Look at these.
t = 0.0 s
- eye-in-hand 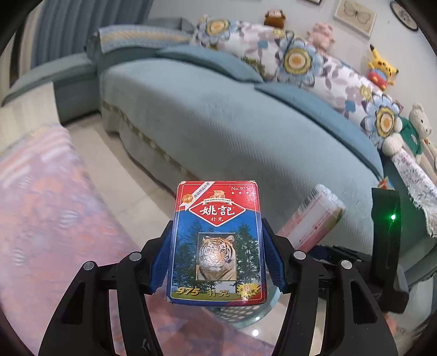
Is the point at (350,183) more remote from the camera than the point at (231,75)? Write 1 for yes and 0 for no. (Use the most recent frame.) 0
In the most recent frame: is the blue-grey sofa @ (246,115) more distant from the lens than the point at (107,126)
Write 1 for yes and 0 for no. 0
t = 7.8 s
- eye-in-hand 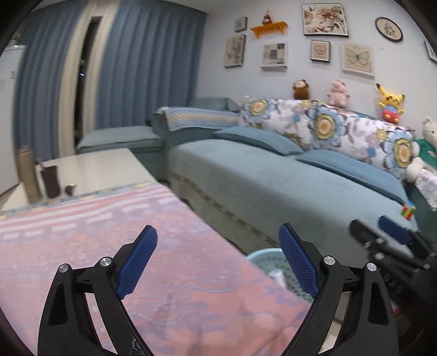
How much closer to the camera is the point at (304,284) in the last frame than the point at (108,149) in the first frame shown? 0.689 m
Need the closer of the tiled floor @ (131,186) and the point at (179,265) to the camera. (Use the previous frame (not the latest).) The point at (179,265)
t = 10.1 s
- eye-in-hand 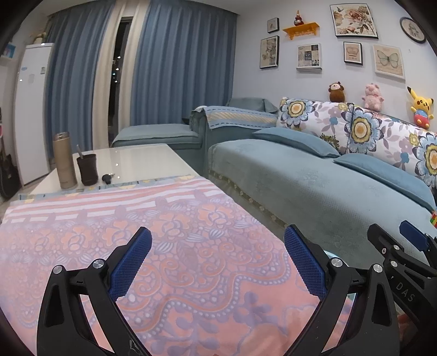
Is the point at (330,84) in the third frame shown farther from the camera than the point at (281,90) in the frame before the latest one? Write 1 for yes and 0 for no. 0
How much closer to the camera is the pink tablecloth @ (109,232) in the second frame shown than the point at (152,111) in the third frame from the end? 0.216 m
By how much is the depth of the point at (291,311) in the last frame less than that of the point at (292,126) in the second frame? 0.885 m
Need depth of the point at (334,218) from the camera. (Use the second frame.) Roughly 0.417 m
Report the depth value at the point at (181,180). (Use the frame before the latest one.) Roughly 1.106 m
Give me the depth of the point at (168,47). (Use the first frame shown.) Roughly 0.782 m
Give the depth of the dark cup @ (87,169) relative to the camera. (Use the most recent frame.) Roughly 0.423 m
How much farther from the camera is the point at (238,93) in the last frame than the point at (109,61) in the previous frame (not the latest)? 0.835 m
